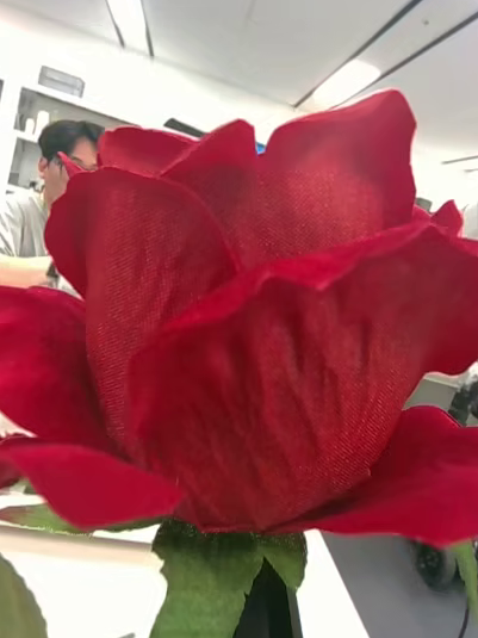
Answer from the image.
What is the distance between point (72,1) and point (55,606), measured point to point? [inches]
~198.1 in

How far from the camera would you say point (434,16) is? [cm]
~307.6 cm

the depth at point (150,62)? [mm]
~4898 mm

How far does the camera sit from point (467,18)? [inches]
~117.3 in

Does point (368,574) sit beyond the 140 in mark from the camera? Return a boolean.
False

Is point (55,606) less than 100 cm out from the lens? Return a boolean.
True

